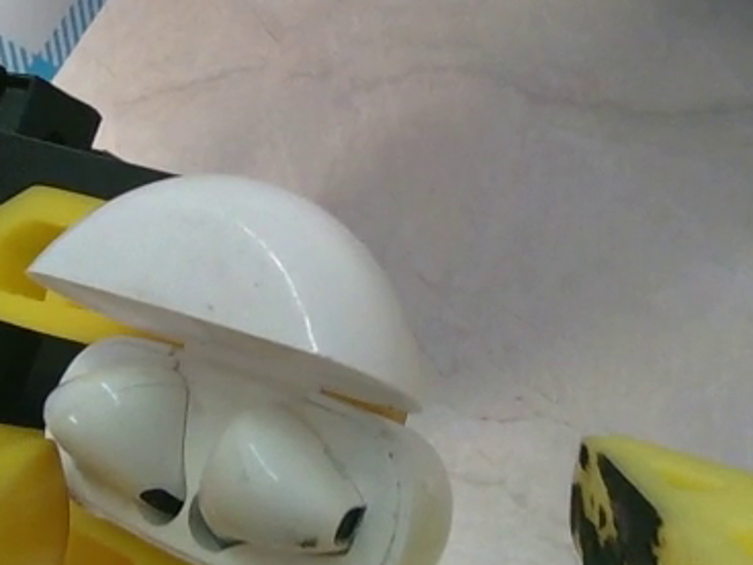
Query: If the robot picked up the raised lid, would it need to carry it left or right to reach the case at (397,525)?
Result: Right
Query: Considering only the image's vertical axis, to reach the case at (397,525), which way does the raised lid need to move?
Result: Down
